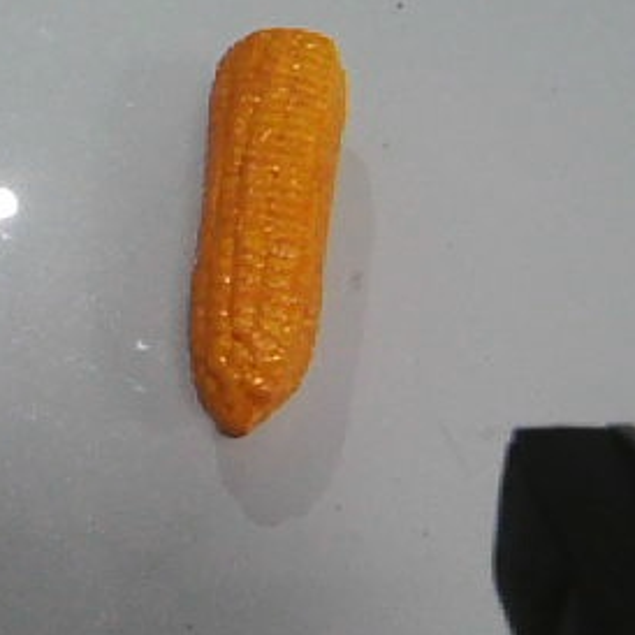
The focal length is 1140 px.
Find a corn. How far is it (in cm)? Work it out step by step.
Location: (276, 110)
Endpoints: (245, 433), (284, 30)
Apparent size = √((284 - 245)² + (433 - 30)²) = 405 px
Physical size ≈ 12.8 cm
Depth = focal length × physical size / apparent size = 1140 × 12.8 / 405 = 36.0 cm
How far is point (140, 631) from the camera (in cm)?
31.3
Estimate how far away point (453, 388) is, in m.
0.347
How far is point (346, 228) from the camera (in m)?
0.377
